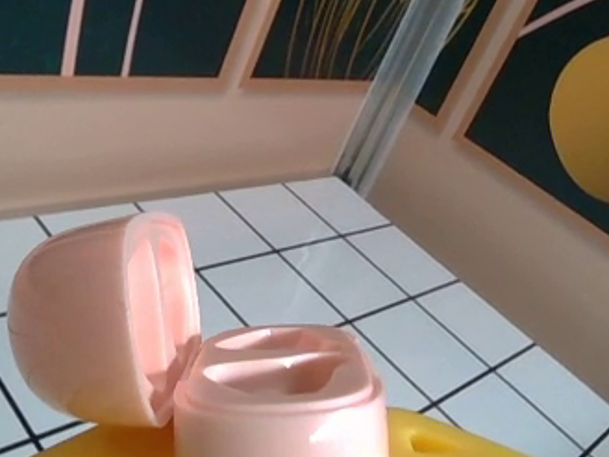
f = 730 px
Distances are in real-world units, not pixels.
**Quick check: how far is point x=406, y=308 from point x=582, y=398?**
181 mm

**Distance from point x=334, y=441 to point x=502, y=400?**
616 mm

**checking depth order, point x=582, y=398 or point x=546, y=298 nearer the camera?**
Point x=582, y=398

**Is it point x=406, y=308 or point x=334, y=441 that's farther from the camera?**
Point x=406, y=308

